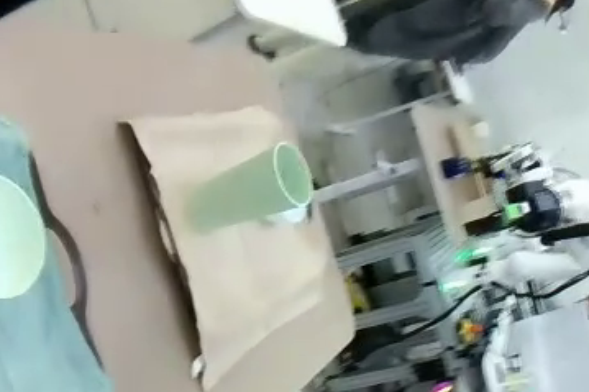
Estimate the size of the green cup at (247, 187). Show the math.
Physical size ≈ 17.3 cm
Endpoints: (187, 205), (309, 169)
Size in the image = √((309 - 187)² + (205 - 169)²) = 127 px
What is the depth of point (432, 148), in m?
2.314
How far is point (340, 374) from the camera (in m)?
2.722
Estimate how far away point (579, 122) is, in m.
4.524
